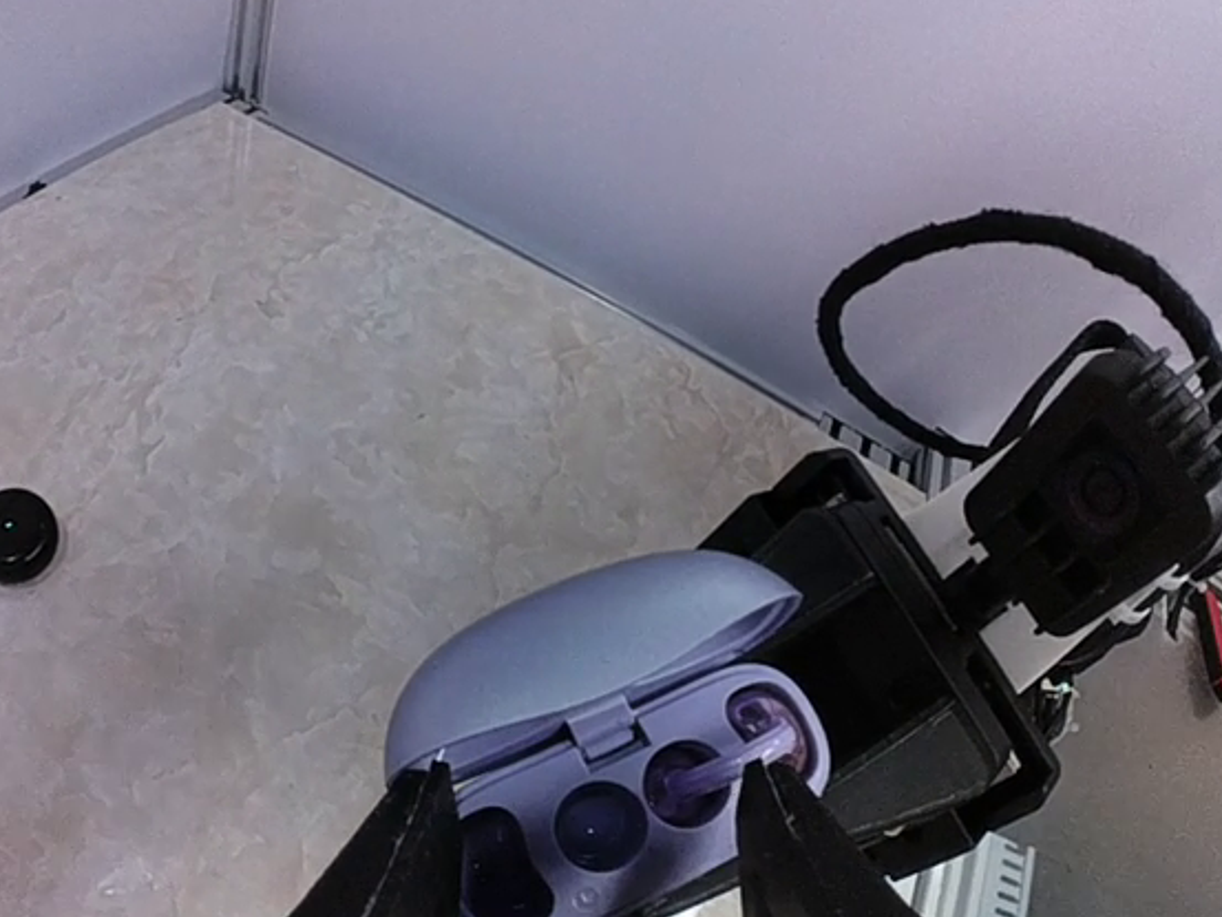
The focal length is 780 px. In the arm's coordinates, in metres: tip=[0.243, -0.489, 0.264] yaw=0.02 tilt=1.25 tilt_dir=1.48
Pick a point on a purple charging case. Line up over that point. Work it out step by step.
Purple charging case: pixel (555, 705)
Spot straight below the gripper: (585, 809)
Offset right in the image ≈ -0.008 m
Offset up in the image ≈ 0.009 m
Image right, in the arm's axes = (cos(yaw), sin(yaw)) = (cos(0.02), sin(0.02)) = (1.000, 0.020)
Image up, in the arm's axes = (-sin(yaw), cos(yaw)) = (-0.020, 1.000)
Move = offset right × image right + offset up × image up = -0.008 × (1.000, 0.020) + 0.009 × (-0.020, 1.000) = (-0.008, 0.009) m
Target = tip + move = (0.243, -0.489) + (-0.008, 0.009) = (0.235, -0.480) m
Distance to move = √((-0.008)² + 0.009²) = 0.012 m
Lined up already (within 0.02 m)? 0.012 < 0.02, so yes
